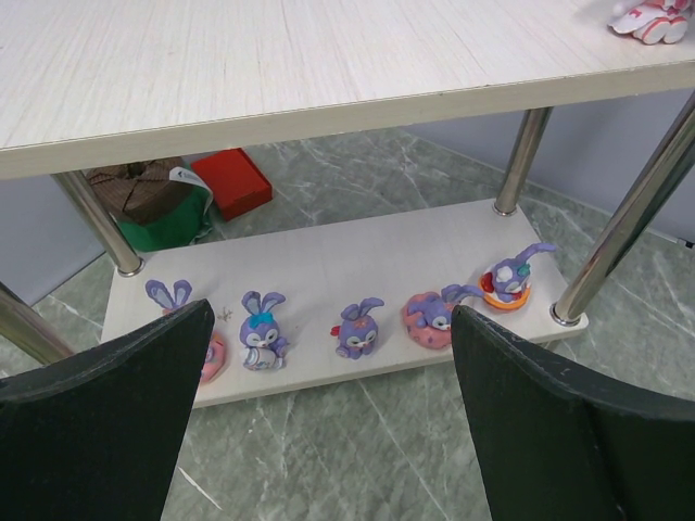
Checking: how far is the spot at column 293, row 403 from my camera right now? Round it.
around 46 centimeters
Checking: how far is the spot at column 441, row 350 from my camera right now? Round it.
around 42 centimeters
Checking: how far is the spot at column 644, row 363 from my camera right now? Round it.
around 47 centimeters
